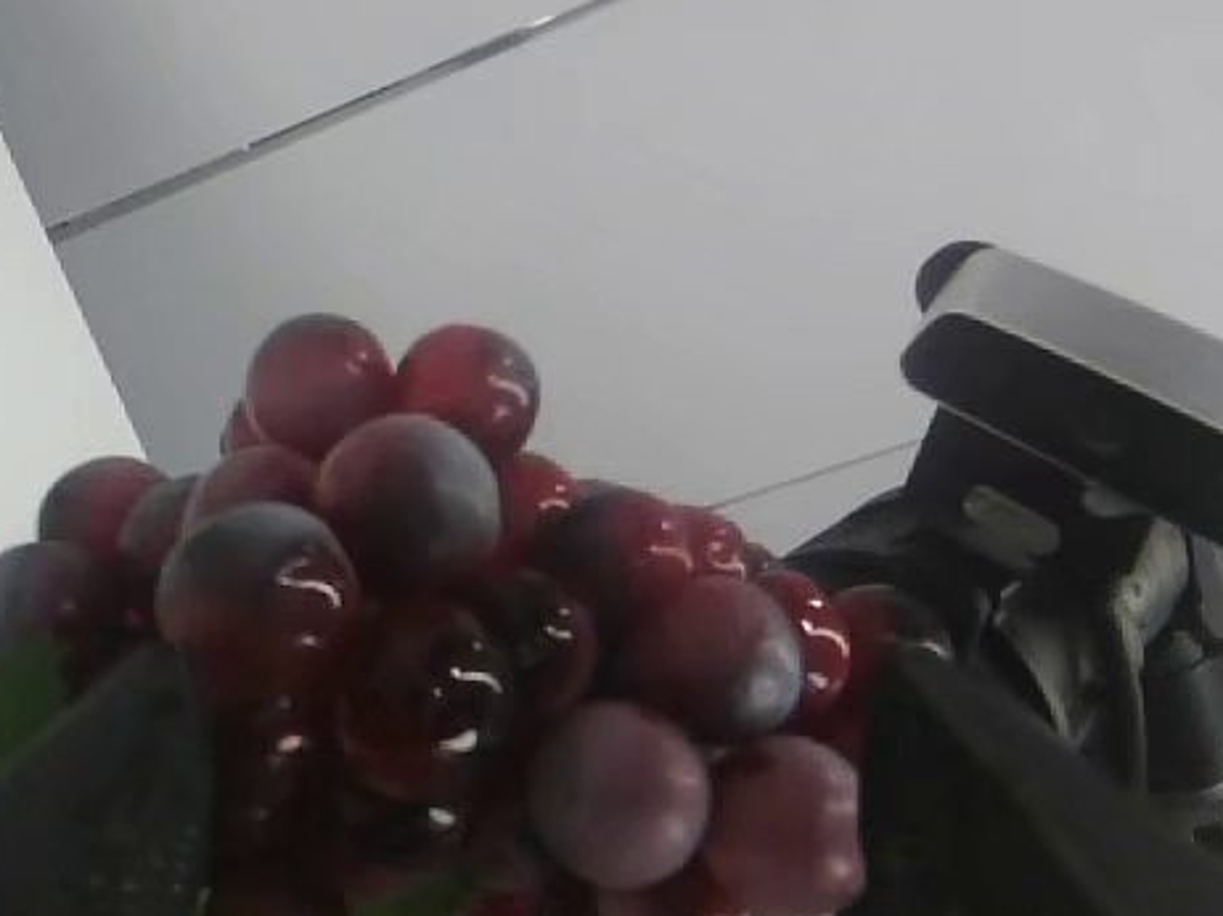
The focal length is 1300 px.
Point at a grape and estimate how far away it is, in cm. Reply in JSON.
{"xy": [615, 795], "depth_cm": 13.7}
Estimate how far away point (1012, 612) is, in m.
0.235
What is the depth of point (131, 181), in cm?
83.0
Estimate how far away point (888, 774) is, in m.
0.112
